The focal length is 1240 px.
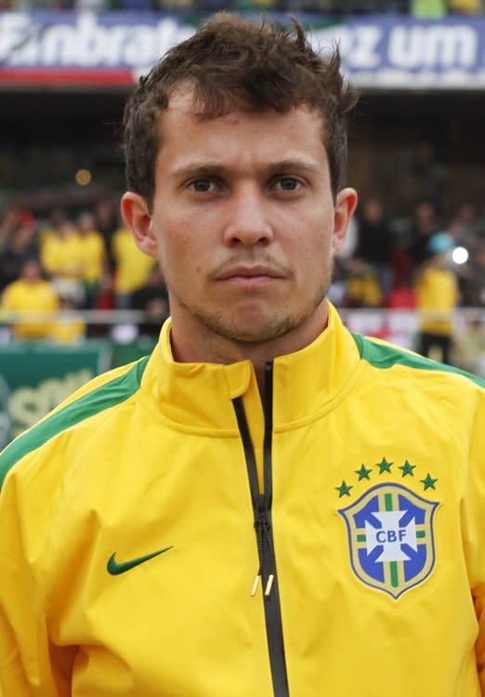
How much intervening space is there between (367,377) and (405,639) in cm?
63

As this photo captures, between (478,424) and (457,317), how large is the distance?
9.89 metres

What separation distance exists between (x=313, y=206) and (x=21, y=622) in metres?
1.17

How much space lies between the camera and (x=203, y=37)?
2.91m

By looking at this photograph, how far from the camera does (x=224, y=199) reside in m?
2.78

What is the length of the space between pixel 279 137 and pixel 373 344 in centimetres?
61

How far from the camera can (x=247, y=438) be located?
9.27ft

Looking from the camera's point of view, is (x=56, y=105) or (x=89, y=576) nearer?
(x=89, y=576)

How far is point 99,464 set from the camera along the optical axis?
2.86 m

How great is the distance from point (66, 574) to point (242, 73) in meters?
1.19

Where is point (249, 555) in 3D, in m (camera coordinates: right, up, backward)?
(0.02, -0.46, -2.73)

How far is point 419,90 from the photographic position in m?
19.9

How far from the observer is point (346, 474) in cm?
277

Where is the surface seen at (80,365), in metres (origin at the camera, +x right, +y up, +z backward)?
(-1.53, -0.16, -11.71)

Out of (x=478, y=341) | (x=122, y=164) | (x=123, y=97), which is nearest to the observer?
(x=122, y=164)

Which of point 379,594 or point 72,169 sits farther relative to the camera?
point 72,169

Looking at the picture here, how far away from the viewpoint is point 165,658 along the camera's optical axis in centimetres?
265

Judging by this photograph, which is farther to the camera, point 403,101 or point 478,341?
point 403,101

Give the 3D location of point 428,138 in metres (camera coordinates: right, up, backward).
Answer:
(3.42, 3.85, -22.73)

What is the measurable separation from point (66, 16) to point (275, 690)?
18013 millimetres

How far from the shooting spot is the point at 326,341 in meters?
2.89

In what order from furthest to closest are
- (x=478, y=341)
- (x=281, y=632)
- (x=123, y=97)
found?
(x=123, y=97) → (x=478, y=341) → (x=281, y=632)

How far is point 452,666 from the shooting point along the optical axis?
2.61m
